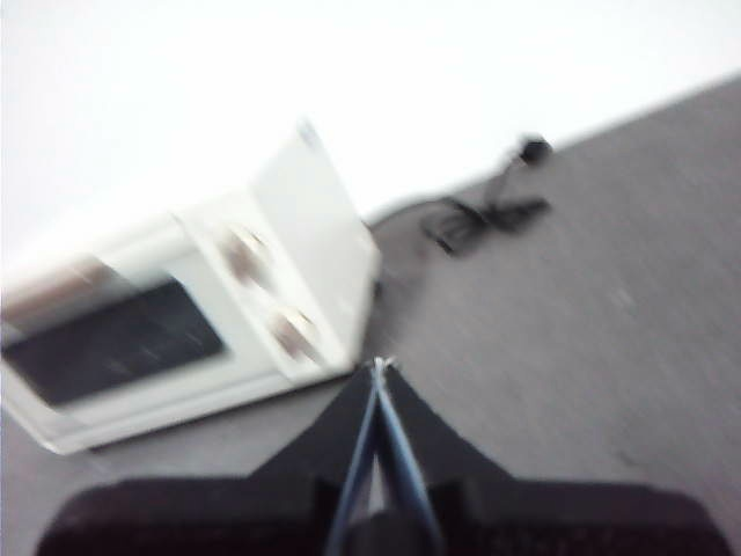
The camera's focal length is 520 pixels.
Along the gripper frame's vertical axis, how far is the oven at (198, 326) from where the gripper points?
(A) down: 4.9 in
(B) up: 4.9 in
(A) down: 4.9 in

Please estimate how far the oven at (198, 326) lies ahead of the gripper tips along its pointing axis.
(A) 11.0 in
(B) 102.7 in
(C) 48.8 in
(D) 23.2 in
(A) 11.0 in

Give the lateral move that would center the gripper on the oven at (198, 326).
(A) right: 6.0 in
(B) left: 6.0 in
(B) left: 6.0 in

